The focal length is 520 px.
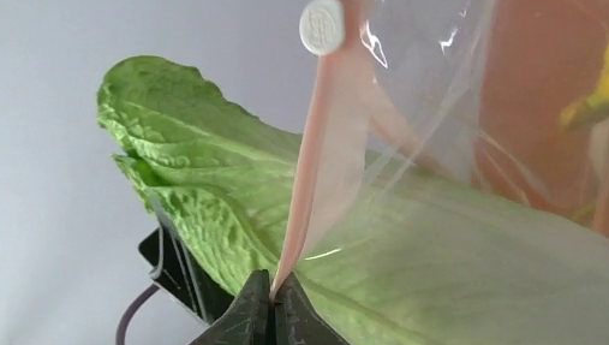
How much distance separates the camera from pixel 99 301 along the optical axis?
82.9 centimetres

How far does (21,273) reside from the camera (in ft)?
2.75

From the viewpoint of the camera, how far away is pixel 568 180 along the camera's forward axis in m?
0.26

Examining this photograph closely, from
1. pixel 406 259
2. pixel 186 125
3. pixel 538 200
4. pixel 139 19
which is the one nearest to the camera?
pixel 406 259

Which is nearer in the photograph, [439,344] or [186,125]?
[439,344]

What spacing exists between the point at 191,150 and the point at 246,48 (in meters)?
0.56

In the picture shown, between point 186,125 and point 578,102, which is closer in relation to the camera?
point 186,125

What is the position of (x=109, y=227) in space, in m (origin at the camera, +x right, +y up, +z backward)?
(-0.309, -0.088, -0.811)

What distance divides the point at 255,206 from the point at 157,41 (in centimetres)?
62.0

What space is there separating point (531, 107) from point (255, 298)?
0.21 metres

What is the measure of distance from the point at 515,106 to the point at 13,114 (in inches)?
30.67

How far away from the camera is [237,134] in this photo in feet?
0.76

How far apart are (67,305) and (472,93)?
0.79 m

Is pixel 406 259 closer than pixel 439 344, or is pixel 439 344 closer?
pixel 439 344

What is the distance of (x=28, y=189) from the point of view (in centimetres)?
81.8

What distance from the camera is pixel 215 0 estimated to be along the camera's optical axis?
75.0cm

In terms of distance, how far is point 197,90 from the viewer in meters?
0.25

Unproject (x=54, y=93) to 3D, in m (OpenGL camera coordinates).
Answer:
(-0.384, 0.121, -0.792)

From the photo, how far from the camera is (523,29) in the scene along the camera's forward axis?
267 mm

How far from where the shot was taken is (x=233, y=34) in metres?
0.75

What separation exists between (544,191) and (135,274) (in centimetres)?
69.6

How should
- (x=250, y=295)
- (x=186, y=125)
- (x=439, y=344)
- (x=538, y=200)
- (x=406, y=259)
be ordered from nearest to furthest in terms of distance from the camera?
(x=250, y=295), (x=439, y=344), (x=406, y=259), (x=186, y=125), (x=538, y=200)

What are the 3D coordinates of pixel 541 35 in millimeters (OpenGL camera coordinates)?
(118, 68, -266)
